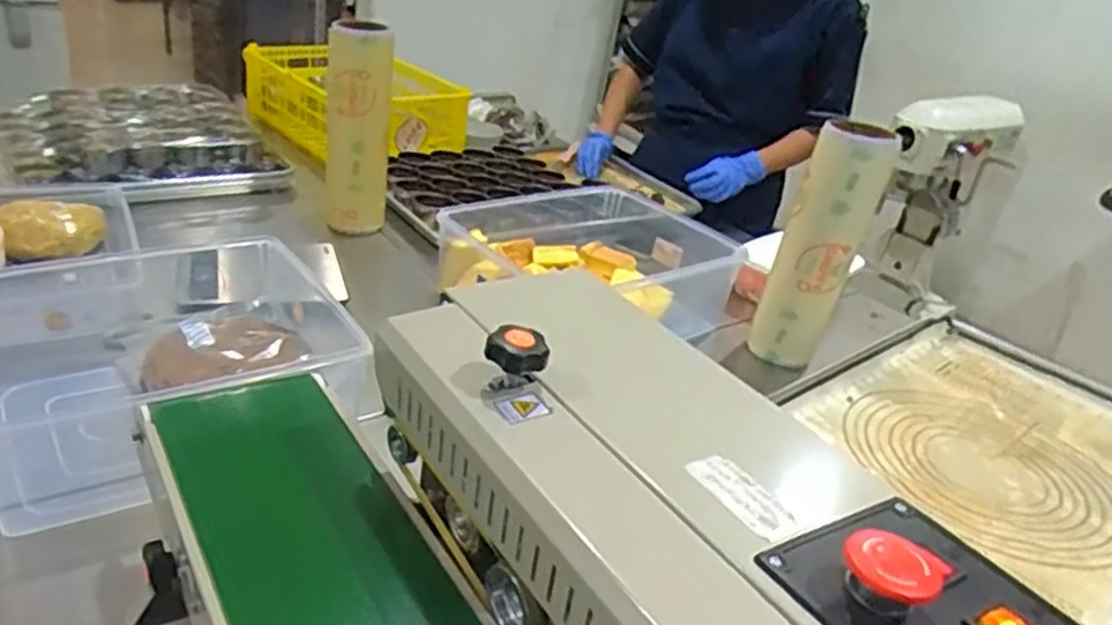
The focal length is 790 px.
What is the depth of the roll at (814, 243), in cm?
104.2
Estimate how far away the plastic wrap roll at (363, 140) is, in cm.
124.6
